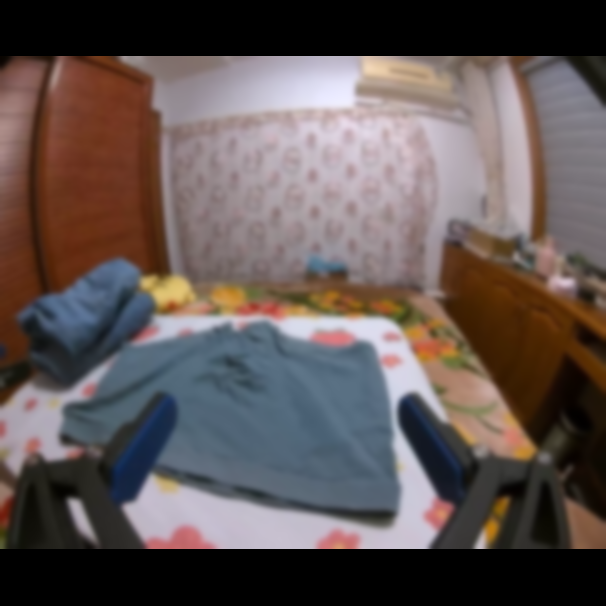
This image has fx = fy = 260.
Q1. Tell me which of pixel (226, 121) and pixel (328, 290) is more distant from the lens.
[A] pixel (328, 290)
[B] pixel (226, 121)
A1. B

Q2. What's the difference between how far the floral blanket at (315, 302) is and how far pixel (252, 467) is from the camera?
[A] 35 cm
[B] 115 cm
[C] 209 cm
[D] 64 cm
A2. B

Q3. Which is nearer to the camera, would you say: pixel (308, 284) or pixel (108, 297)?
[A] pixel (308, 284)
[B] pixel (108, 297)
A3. B

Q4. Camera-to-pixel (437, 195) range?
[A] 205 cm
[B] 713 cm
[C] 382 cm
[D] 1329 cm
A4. A

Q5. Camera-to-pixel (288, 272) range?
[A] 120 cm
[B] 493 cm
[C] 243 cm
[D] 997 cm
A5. C

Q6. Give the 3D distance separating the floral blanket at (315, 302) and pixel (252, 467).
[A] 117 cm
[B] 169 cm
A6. A

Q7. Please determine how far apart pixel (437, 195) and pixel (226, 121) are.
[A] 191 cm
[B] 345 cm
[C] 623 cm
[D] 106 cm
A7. A

